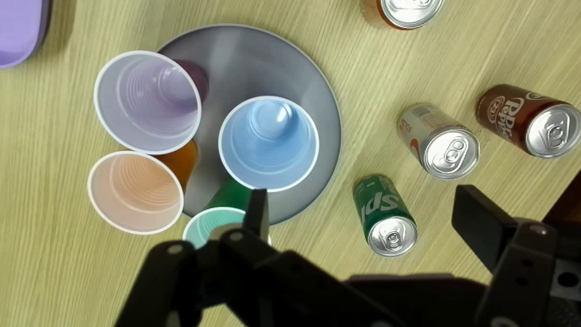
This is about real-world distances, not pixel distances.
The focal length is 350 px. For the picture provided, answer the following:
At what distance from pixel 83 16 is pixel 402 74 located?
1.229ft

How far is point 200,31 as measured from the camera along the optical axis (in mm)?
398

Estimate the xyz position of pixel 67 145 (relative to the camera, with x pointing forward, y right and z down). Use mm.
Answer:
(459, -292, -23)

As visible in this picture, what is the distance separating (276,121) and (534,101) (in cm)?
27.6

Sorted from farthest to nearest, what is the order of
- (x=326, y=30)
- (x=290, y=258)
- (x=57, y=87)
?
(x=57, y=87) → (x=326, y=30) → (x=290, y=258)

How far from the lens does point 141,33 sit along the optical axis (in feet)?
1.329

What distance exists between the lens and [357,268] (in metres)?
0.520

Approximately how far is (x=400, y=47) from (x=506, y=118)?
13.8cm

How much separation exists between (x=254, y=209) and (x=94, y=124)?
1.304 ft

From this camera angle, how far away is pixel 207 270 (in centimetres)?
11.3

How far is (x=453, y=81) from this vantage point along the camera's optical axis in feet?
1.350

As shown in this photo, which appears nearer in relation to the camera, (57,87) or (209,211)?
(209,211)

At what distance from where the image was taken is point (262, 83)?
417 mm

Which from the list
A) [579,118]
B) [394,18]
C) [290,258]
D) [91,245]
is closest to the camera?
[290,258]

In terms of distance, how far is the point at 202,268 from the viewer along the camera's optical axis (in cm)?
11.2

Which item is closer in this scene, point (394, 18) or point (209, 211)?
point (394, 18)

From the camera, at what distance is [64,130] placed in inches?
17.78

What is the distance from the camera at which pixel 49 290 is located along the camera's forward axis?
55.4 centimetres

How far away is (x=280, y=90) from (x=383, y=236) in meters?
0.207

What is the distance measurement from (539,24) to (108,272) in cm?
66.1

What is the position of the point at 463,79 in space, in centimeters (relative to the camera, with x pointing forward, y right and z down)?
(41.0, 20.6, -10.0)

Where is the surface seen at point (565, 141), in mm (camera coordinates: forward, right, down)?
(326, 262, -21)

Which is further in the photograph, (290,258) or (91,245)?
(91,245)
